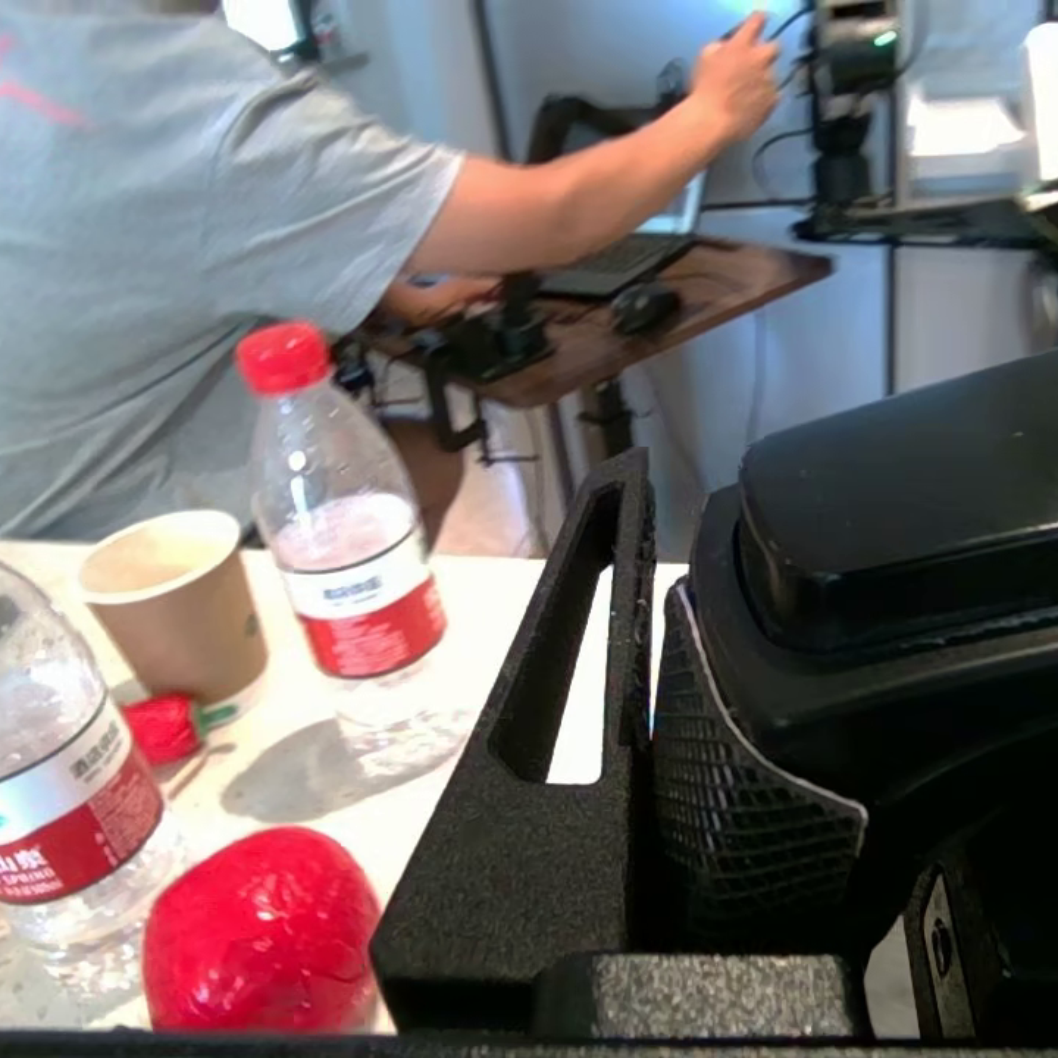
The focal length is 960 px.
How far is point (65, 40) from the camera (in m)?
0.67
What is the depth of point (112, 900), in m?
0.35
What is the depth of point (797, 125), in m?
1.33
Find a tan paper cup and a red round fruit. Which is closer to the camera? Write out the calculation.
Tan paper cup: pixel (163, 585), depth ≈ 45.2 cm
Red round fruit: pixel (262, 923), depth ≈ 31.6 cm
Comparison: 31.6 < 45.2
Answer: red round fruit
